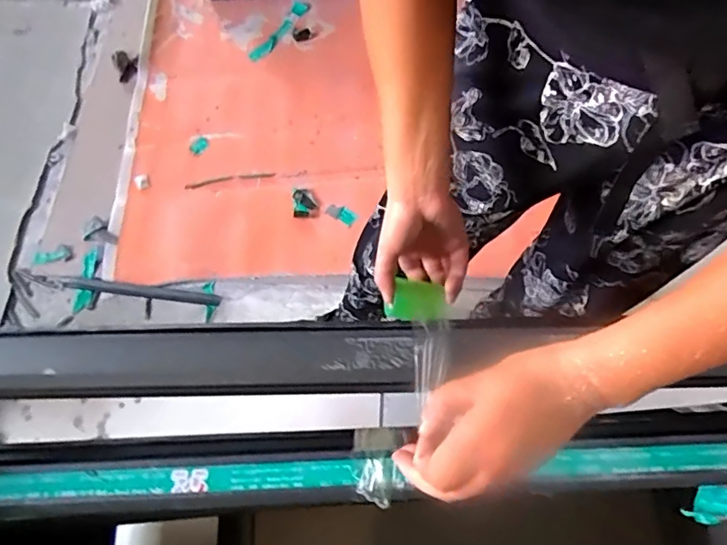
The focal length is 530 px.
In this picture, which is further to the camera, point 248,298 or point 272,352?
point 248,298

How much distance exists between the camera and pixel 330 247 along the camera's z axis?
138.5 centimetres

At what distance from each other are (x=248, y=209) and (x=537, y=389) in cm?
118.9

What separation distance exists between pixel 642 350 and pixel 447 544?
2.654ft

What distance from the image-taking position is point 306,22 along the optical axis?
5.447 feet

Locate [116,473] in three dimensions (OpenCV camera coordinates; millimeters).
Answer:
(-219, 179, 471)

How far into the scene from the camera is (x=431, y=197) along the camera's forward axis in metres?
0.513

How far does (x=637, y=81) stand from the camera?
1.269ft

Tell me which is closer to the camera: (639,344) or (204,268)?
(639,344)

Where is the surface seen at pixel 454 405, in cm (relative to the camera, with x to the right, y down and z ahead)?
(6.1, 8.9, 35.4)

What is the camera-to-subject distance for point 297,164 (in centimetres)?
147.5

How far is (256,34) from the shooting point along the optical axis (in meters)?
1.688

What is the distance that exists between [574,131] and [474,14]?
149 millimetres

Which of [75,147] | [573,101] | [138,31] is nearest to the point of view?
[573,101]

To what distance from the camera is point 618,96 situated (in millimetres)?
423

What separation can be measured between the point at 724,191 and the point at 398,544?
0.814 meters

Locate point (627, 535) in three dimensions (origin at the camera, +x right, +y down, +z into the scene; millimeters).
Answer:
(537, 536, 1080)

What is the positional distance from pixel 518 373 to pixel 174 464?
321 millimetres

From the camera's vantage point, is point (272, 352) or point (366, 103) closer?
point (272, 352)

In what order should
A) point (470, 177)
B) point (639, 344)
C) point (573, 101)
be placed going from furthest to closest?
point (470, 177), point (573, 101), point (639, 344)

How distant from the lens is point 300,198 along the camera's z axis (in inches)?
55.60

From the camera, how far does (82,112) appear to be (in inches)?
60.92

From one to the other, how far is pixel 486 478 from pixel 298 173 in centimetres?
122.7
